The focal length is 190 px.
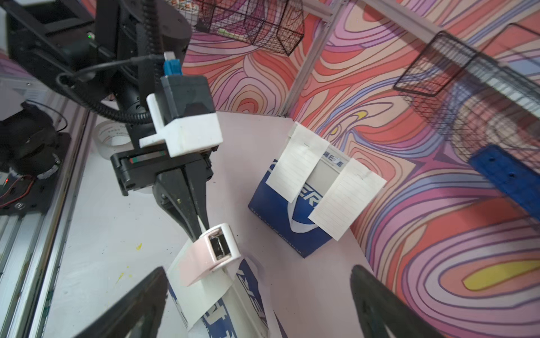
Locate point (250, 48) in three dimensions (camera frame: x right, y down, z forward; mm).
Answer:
(-36, -395, 664)

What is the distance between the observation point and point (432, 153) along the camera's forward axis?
0.44 metres

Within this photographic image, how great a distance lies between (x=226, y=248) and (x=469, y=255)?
0.54m

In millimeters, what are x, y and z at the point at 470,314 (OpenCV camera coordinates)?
(437, 281, 393)

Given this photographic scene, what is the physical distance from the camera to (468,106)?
0.39 meters

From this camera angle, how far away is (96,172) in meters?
0.45

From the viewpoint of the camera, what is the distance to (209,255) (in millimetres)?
137

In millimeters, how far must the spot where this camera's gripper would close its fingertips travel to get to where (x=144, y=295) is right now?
51

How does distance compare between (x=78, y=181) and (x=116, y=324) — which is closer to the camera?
(x=116, y=324)

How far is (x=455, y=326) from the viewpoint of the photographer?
0.41 m

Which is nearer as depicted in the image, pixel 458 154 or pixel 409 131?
pixel 458 154

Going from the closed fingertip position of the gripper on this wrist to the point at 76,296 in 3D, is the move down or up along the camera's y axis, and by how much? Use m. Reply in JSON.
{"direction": "down", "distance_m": 0.152}

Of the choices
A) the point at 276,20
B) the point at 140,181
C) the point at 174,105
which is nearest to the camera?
the point at 174,105

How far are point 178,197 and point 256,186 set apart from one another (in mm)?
413

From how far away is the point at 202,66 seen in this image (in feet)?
2.17

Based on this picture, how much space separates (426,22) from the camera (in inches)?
16.32

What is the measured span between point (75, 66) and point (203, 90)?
16.3 centimetres

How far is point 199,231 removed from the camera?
18.8cm

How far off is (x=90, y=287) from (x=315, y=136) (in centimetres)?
48.2

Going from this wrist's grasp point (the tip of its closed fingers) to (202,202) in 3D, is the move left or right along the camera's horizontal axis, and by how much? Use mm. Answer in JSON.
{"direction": "left", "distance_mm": 61}

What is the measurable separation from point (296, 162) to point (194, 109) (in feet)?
0.97

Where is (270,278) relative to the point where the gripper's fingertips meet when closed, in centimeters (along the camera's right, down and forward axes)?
(2.1, 19.0, 35.1)

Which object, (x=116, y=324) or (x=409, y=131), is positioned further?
(x=409, y=131)

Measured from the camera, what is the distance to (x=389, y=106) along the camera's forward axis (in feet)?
1.72

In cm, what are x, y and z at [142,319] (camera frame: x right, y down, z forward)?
(-4.8, 5.8, 7.7)

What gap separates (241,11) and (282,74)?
0.894ft

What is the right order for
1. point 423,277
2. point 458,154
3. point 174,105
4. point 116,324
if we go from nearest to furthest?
point 116,324
point 174,105
point 458,154
point 423,277
